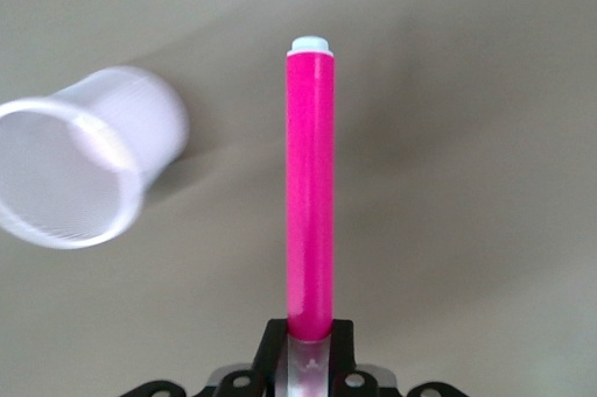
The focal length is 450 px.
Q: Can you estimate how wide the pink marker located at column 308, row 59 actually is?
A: ~1.4 centimetres
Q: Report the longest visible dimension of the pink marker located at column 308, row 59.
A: ~9.6 centimetres
